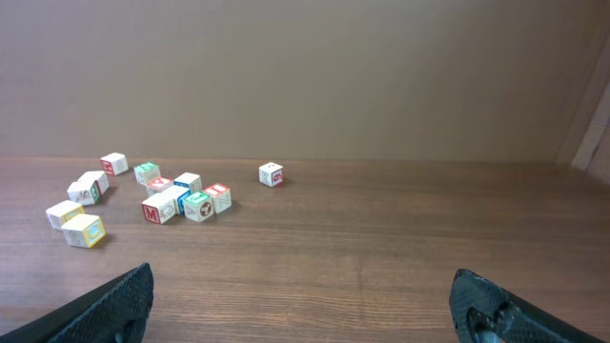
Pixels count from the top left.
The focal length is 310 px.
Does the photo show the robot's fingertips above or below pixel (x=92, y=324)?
above

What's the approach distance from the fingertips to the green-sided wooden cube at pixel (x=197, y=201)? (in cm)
~29.9 cm

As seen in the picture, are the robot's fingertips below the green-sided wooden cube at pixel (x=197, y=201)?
yes

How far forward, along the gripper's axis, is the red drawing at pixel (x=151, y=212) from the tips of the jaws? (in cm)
~29.1 cm

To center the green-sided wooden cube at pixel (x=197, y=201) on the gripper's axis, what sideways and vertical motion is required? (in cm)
left: 14.7 cm / down: 14.6 cm

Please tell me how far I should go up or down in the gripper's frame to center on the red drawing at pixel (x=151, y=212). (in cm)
down: 16.0 cm

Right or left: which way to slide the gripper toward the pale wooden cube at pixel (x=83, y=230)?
left

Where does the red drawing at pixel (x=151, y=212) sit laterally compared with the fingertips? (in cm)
left: 21.2 cm

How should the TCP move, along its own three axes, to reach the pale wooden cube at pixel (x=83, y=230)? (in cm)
left: 26.9 cm / down: 15.0 cm / forward: 23.6 cm

